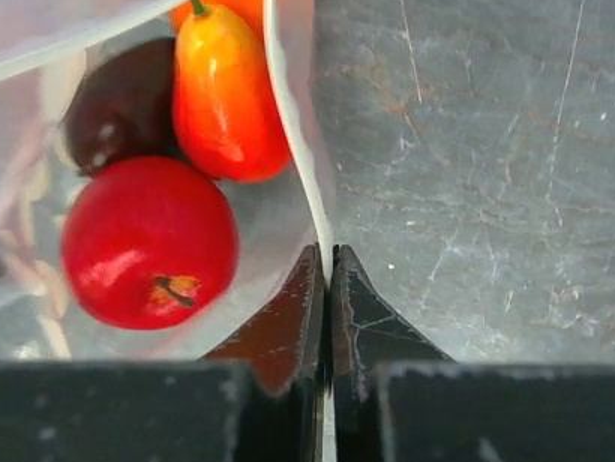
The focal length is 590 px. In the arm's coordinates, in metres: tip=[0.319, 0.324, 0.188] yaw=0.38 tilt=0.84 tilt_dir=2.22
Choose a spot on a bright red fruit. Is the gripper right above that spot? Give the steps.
Bright red fruit: at (150, 237)
Going straight down, the gripper lands at: (422, 189)
Gap right in the image ≈ -0.095 m
Gap up in the image ≈ -0.012 m
Image right, in the arm's axes = (cos(yaw), sin(yaw)) = (cos(0.38), sin(0.38)) = (0.929, 0.371)
Image up, in the arm's axes = (-sin(yaw), cos(yaw)) = (-0.371, 0.929)
Move = gap right × image right + gap up × image up = -0.095 × (0.929, 0.371) + (-0.012) × (-0.371, 0.929) = (-0.084, -0.046) m
Target = tip + move = (0.319, 0.324) + (-0.084, -0.046) = (0.235, 0.278) m
Distance to move = √((-0.084)² + (-0.046)²) = 0.096 m
Lined up (within 0.02 m)? 0.096 ≥ 0.02, so no
